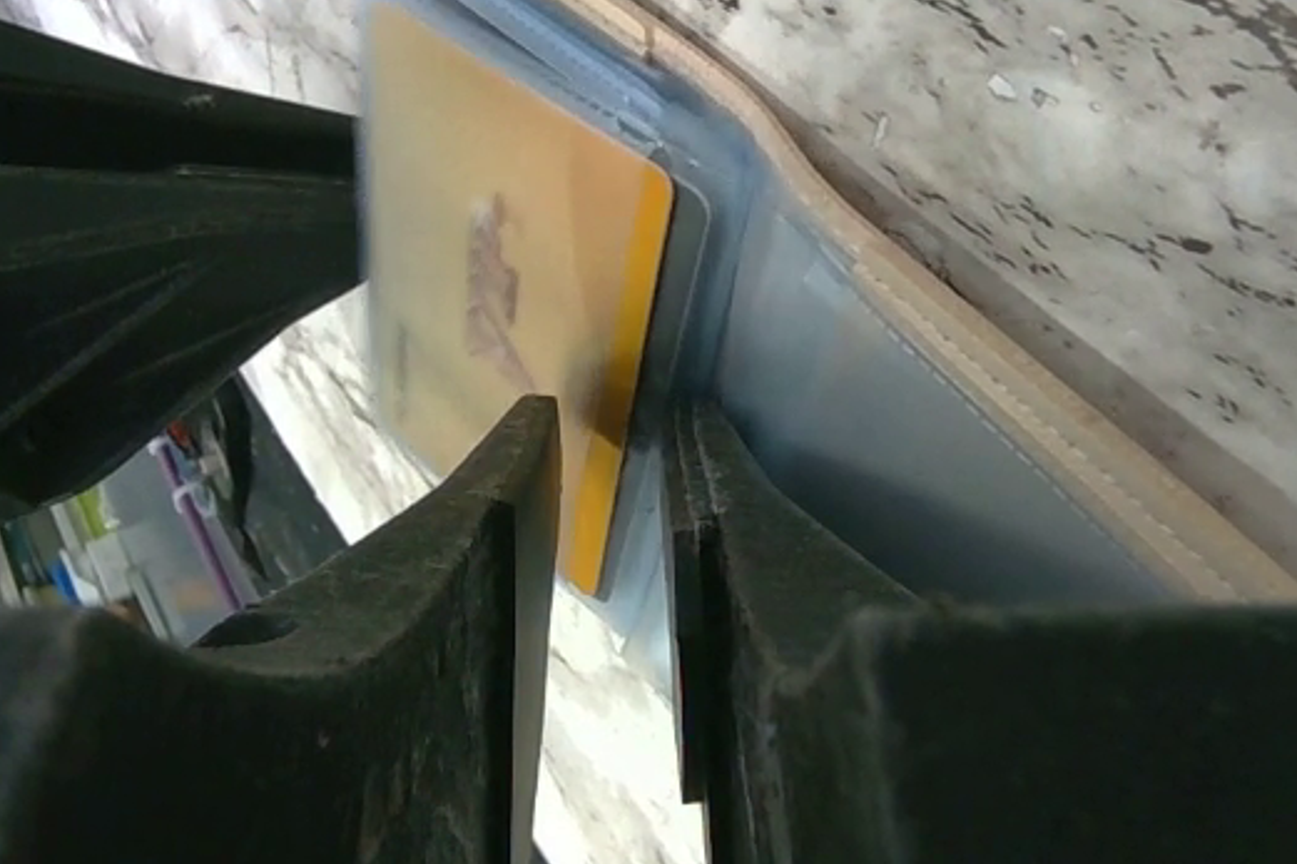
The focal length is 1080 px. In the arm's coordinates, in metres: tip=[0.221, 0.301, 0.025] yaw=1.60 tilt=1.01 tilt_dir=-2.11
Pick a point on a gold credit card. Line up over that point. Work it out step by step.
Gold credit card: pixel (519, 202)
Going straight down, the gripper lands at: (625, 412)
Gap right in the image ≈ -0.019 m
Gap up in the image ≈ 0.026 m
Image right, in the arm's axes = (cos(yaw), sin(yaw)) = (cos(1.60), sin(1.60)) = (-0.029, 1.000)
Image up, in the arm's axes = (-sin(yaw), cos(yaw)) = (-1.000, -0.029)
Move = gap right × image right + gap up × image up = -0.019 × (-0.029, 1.000) + 0.026 × (-1.000, -0.029) = (-0.025, -0.020) m
New position = tip + move = (0.221, 0.301) + (-0.025, -0.020) = (0.196, 0.281) m
Length of the move = √((-0.025)² + (-0.020)²) = 0.032 m
Lined up to begin with (within 0.02 m)? 0.032 ≥ 0.02, so no
